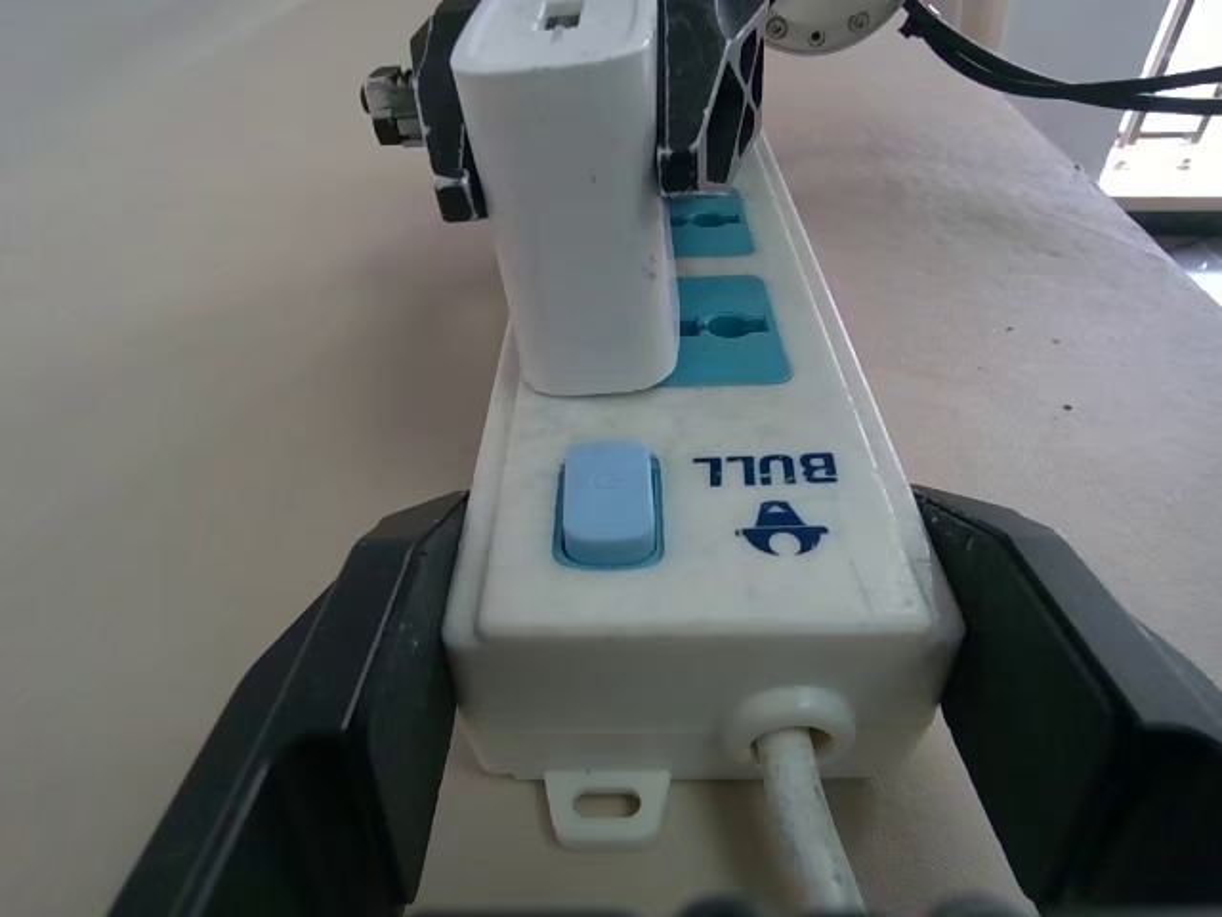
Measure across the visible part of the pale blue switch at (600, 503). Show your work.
Real span: about 1.1 cm
Edge pixels: (560, 507), (653, 500)
Span in pixels = sqrt((653 - 560)^2 + (507 - 500)^2) = 93 px
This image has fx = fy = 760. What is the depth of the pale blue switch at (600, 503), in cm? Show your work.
Distance = focal length * real span / span in pixels = 760 * 1.1 / 93 = 9.0 cm
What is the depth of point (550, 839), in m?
0.097
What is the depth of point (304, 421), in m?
0.157
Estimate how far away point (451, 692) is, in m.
0.086
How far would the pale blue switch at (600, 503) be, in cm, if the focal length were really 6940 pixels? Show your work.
Distance = focal length * real span / span in pixels = 6940 * 1.1 / 93 = 82.1 cm
